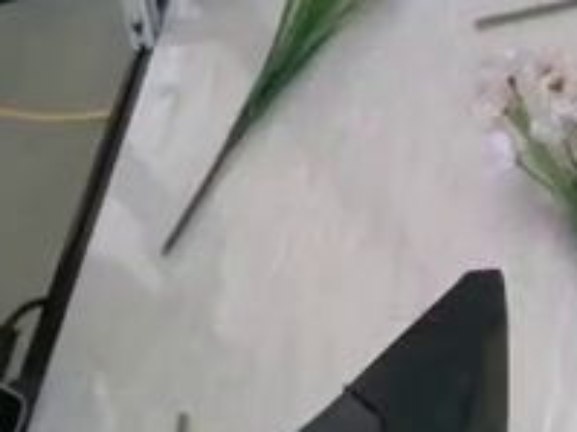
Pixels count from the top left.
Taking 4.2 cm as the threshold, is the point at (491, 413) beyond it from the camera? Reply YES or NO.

YES

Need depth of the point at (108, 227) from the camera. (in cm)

64.8 cm

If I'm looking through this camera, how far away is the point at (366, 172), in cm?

56.9 cm

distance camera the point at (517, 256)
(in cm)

48.3 cm

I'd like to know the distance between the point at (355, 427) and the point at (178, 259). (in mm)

536 mm

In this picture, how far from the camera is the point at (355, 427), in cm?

6.9 cm

